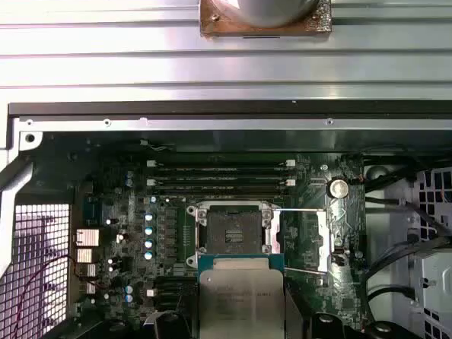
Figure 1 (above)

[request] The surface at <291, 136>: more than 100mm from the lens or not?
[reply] yes
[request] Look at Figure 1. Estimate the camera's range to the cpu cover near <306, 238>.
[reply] 326mm
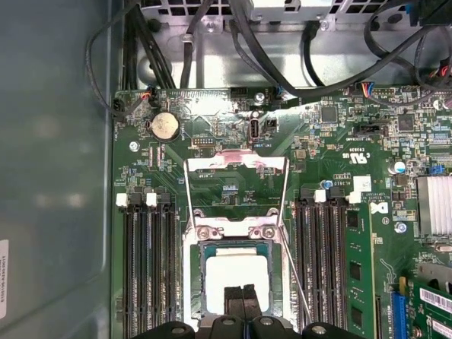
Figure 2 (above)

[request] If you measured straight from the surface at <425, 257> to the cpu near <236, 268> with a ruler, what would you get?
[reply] 139mm
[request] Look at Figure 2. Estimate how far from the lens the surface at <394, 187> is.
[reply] 223mm
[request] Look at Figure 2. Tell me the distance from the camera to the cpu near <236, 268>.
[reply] 208mm
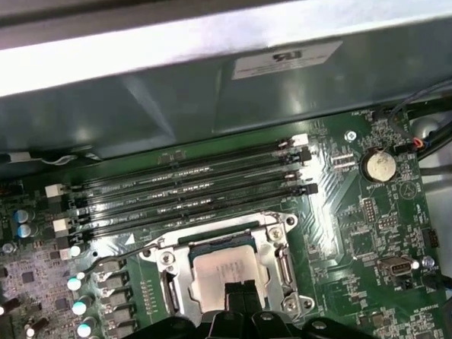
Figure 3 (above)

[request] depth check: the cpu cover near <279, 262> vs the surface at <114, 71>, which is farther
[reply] the cpu cover near <279, 262>
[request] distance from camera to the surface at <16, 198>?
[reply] 185mm
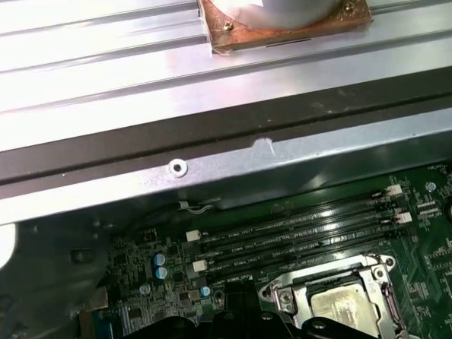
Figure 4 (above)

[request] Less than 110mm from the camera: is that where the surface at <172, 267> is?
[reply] no
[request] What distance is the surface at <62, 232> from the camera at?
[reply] 121mm
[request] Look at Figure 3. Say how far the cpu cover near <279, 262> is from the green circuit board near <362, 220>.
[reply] 64mm
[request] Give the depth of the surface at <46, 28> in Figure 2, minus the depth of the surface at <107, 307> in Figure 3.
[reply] -36mm
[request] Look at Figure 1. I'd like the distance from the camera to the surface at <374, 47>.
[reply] 360mm
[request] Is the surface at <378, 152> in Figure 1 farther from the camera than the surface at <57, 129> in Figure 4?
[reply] yes
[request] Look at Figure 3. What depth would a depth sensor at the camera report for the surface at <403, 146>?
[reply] 198mm
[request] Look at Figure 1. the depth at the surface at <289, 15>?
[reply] 346mm
